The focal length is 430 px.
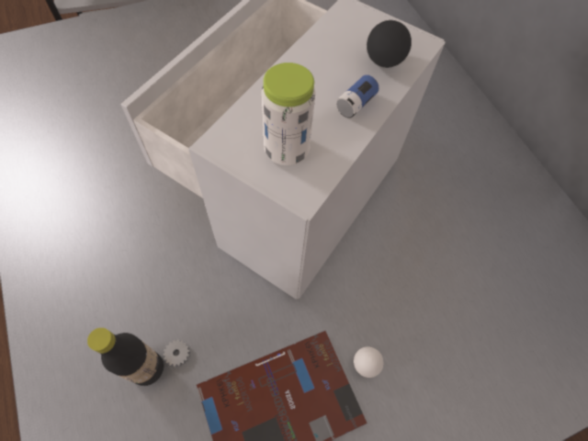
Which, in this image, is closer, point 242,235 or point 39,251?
point 242,235

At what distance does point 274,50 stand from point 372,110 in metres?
0.363

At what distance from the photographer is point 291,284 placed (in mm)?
780

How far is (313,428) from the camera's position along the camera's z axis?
2.363 ft

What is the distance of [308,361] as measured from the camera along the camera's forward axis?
77.0 centimetres

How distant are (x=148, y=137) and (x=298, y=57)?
10.45 inches

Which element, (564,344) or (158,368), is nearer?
(158,368)

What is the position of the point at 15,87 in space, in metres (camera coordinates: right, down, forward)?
(-0.681, -0.324, 1.060)

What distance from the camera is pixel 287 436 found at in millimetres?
713

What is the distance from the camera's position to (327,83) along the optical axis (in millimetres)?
658

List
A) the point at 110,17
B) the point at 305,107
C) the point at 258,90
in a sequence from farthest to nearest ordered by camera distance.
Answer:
the point at 110,17
the point at 258,90
the point at 305,107

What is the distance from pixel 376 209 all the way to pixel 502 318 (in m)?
0.322

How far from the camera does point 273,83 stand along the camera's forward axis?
0.482 m

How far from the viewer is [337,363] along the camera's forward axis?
770mm

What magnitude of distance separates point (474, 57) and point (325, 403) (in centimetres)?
89.5

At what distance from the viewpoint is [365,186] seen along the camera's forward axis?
79.4 cm

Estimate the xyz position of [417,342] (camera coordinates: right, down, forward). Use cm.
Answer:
(22.9, 22.6, 80.5)
